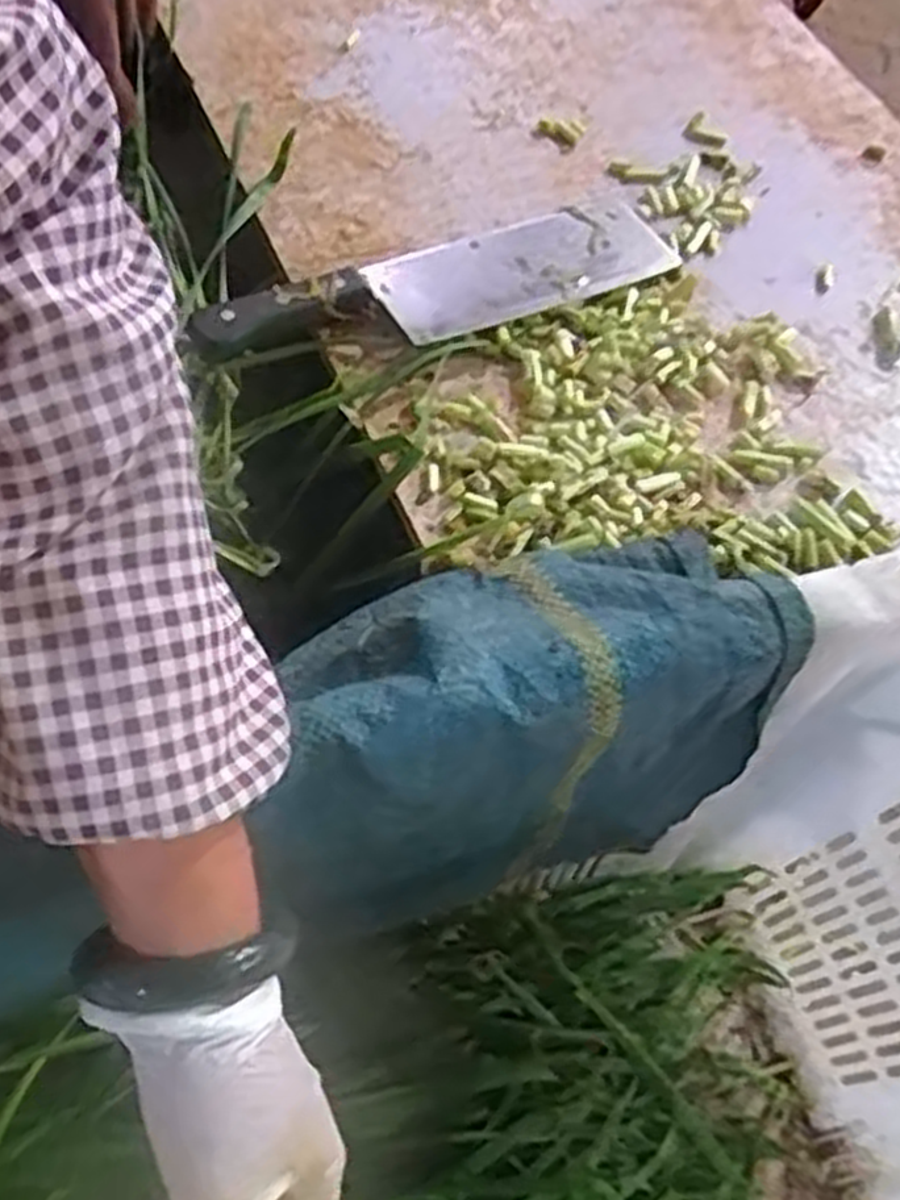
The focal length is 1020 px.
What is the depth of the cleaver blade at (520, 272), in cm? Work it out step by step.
Edge pixels: (382, 308), (656, 231)
True size ≈ 15.9 cm
Size in pixels = √((656 − 382)² + (308 − 231)²) = 285 px
Distance from the camera = focal length × true size ÷ size in pixels = 1020 × 15.9 ÷ 285 = 56.9 cm
